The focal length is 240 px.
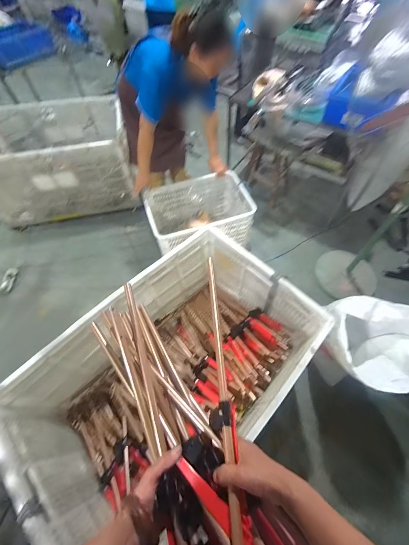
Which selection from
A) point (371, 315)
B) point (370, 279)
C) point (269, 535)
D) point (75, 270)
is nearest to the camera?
point (269, 535)

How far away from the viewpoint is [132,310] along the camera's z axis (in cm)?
56.9

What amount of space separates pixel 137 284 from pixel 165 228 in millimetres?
950

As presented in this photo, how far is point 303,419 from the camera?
130.1 centimetres

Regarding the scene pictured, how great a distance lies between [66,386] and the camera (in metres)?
1.138

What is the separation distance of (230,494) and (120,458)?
892mm

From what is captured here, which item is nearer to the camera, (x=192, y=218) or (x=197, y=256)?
(x=197, y=256)

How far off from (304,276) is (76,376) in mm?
1593

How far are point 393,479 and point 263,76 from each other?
2.461 meters

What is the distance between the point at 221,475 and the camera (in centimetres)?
38.3

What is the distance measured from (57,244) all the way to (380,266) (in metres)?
2.709

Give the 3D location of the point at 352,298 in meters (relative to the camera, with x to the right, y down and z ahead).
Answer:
(0.664, 0.112, 1.063)

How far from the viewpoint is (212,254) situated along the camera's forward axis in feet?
4.321

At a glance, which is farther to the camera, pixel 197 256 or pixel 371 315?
pixel 197 256

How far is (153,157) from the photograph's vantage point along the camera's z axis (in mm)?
1703

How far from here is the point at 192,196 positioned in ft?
5.818

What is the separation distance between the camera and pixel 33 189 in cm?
201.8

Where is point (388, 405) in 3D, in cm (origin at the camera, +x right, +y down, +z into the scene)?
(97.8, 70.1, 127.0)

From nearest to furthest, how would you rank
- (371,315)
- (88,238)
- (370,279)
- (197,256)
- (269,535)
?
(269,535), (371,315), (197,256), (370,279), (88,238)

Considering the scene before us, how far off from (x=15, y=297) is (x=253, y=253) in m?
1.867

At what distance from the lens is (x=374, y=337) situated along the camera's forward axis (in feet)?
3.681

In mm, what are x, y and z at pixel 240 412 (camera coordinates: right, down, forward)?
(181, 678, 1212)
